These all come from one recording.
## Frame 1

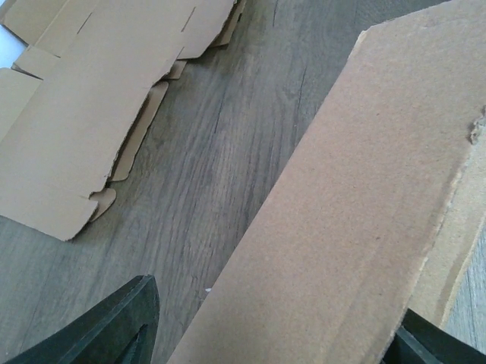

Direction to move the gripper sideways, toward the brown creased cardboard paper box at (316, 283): right.
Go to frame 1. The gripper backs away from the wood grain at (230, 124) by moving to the right.
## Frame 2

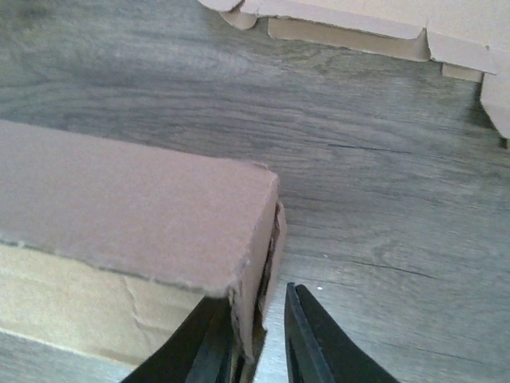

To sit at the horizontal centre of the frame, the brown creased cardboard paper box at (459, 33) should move left.
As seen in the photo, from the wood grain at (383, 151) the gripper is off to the left.
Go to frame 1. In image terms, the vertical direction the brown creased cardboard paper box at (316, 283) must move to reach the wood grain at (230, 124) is up.
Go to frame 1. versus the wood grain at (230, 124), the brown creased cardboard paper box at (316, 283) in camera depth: closer
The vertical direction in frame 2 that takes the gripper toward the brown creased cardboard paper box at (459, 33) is up.
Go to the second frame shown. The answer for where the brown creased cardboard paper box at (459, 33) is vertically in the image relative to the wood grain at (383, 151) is up.
